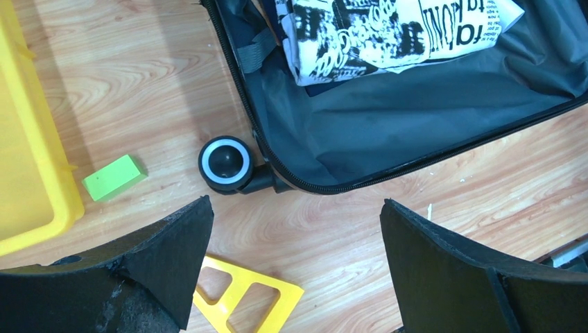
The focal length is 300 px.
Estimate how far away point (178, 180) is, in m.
0.33
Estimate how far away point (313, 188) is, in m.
0.24
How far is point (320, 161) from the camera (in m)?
0.32
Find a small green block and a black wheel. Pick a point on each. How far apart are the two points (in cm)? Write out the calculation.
Small green block: at (114, 177), depth: about 29.4 cm
Black wheel: at (225, 163), depth: about 29.6 cm
Offset across the image: about 11.0 cm
Depth offset = 29.6 - 29.4 = 0.2 cm
Distance = sqrt(offset across the image^2 + depth offset^2) = sqrt(11.0^2 + 0.2^2) = 11.0 cm
